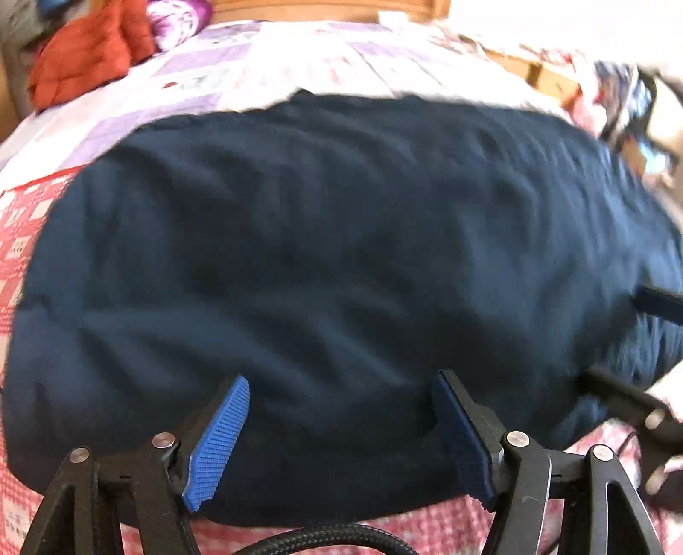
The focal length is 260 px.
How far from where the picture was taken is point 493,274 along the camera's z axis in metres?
0.126

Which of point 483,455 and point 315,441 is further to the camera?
point 315,441

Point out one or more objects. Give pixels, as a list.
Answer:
- pale lilac patchwork quilt (256, 73)
- large dark navy garment (342, 265)
- red-and-white checked blanket (26, 239)

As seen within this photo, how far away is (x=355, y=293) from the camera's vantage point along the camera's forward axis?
0.410 feet

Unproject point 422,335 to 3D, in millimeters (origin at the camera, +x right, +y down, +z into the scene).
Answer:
(38, 24, 117)

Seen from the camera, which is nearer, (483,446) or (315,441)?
(483,446)

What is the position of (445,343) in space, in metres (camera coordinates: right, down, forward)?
(0.048, 0.028, 0.115)

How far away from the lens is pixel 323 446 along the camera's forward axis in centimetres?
9.7

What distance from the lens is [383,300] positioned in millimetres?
123

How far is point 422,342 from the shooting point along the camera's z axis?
0.116m

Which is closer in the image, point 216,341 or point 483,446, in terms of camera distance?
point 483,446

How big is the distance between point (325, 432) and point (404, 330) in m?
0.056

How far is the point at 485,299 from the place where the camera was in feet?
0.392

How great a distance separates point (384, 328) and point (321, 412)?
45mm

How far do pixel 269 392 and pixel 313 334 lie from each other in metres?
0.032

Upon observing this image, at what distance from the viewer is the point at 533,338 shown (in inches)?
4.40

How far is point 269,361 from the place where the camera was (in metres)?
0.111

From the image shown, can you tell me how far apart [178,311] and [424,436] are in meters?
0.130
